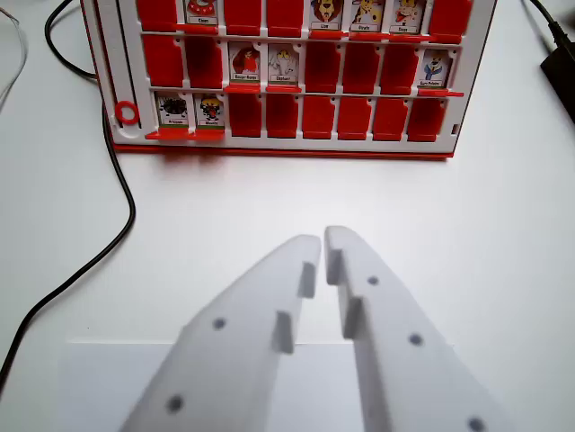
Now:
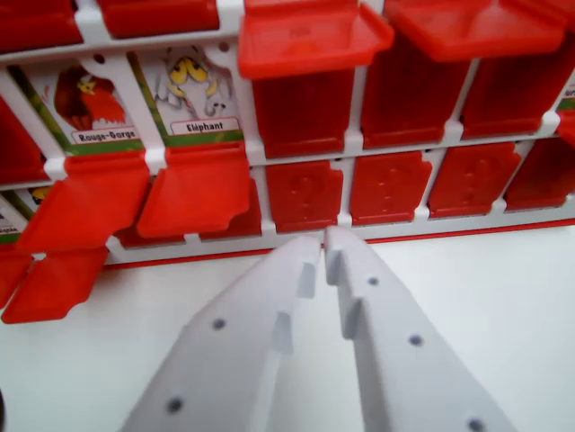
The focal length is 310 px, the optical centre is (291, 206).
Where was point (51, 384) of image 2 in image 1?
[169, 209]
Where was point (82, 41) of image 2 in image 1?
[258, 35]
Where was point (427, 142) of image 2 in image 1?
[367, 93]
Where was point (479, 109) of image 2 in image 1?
[385, 80]
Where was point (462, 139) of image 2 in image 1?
[380, 93]
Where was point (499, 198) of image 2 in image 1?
[404, 131]
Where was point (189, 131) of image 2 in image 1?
[276, 80]
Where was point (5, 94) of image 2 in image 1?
[222, 51]
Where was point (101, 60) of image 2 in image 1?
[259, 44]
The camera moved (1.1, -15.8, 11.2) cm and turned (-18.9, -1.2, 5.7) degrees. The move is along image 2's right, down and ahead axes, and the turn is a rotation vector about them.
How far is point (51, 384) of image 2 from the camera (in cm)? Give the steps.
Same point in image 1: (169, 209)
Lens distortion: small
With the camera's turn undone = (169, 209) rotated by (18.9, 1.2, -5.7) degrees = (167, 116)
Disparity in y = 116 - 384 = -268 px
Pixels from centre = 116 - 206 = -90 px
Depth = (focal length * move down - pixels from centre * move ahead) / disparity = (310 * (-15.8) - (-90) * 11.2) / (-268) = (-4898 - (-1008)) / (-268) = -3890 / (-268) = 14.5 cm
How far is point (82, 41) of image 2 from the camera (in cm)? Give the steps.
Same point in image 1: (258, 35)
Lens distortion: small
With the camera's turn undone = (258, 35) rotated by (18.9, 1.2, -5.7) degrees = (228, -129)
Disparity in y = -129 - 41 = -170 px
Pixels from centre = -129 - 206 = -335 px
Depth = (focal length * move down - pixels from centre * move ahead) / disparity = (310 * (-15.8) - (-335) * 11.2) / (-170) = (-4898 - (-3752)) / (-170) = -1146 / (-170) = 6.7 cm
